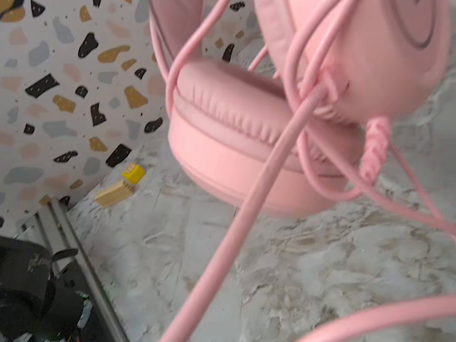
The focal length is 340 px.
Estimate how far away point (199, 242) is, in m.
0.492
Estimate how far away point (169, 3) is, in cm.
24.3
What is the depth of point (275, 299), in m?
0.398
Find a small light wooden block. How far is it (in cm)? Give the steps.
Pixel: (109, 196)
Edge pixels: (96, 202), (132, 185)
Span in the image = sqrt((132 - 96)**2 + (202 - 185)**2) = 40 px
Real span ~ 7.0 cm
Distance from the camera = focal length * real span / span in the image = 340 * 7.0 / 40 = 59.5 cm
